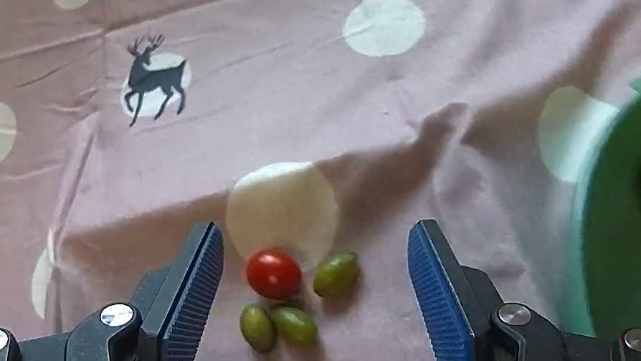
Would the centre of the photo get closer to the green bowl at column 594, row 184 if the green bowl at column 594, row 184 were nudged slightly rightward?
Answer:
No.
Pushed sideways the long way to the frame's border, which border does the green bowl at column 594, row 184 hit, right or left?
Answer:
Left.
